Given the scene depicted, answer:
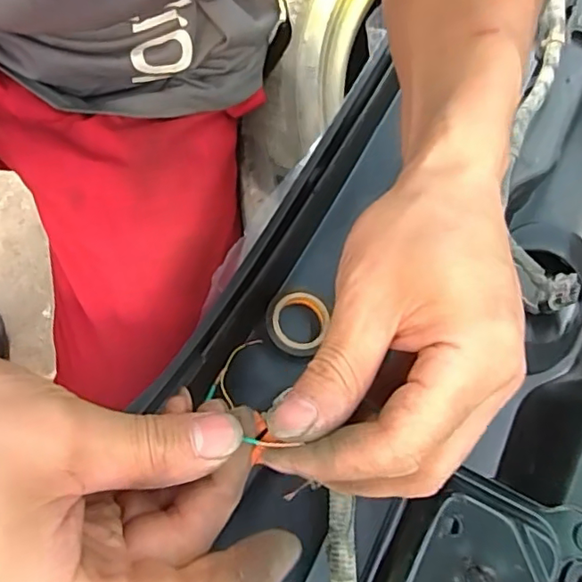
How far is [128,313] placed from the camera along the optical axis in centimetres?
44.5

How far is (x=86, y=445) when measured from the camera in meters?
0.168

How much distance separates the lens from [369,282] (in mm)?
201

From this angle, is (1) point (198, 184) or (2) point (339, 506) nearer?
(2) point (339, 506)

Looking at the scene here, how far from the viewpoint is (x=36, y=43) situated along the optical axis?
1.286ft

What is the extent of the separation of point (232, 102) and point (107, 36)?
0.117m

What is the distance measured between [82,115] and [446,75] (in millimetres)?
294

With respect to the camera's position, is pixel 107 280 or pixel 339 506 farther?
pixel 107 280

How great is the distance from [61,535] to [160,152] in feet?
1.087

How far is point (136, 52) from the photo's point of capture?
41.4cm

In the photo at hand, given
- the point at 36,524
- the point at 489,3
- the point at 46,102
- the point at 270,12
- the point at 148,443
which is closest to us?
the point at 36,524

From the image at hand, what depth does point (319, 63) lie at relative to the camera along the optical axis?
519 mm

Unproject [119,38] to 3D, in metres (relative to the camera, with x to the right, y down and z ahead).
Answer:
(-0.135, -0.198, 0.409)

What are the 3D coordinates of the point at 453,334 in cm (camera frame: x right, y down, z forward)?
(5.4, 1.4, 18.7)

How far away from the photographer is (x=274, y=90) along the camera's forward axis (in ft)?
1.664

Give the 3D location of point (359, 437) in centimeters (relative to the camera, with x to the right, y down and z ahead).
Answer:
(2.2, 4.9, 18.6)

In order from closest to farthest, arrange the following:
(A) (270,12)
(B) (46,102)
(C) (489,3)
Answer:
1. (C) (489,3)
2. (B) (46,102)
3. (A) (270,12)

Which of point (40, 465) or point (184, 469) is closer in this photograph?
point (40, 465)

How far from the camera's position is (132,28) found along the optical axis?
40.9 cm

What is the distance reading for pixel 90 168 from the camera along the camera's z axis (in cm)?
40.4

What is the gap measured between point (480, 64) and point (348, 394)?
0.158 m

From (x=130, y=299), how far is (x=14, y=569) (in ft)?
1.020

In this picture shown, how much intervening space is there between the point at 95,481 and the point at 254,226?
0.336 m
